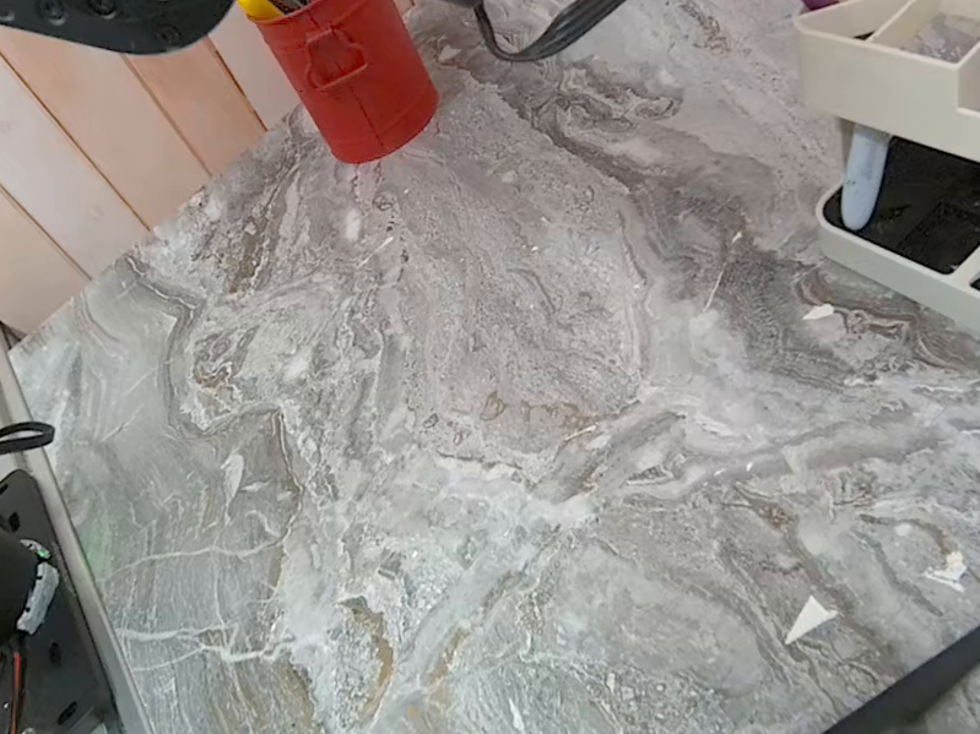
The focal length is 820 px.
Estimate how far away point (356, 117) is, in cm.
58.6
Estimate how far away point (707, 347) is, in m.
0.39
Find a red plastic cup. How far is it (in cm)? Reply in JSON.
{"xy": [344, 45], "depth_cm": 55.2}
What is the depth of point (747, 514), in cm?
32.6
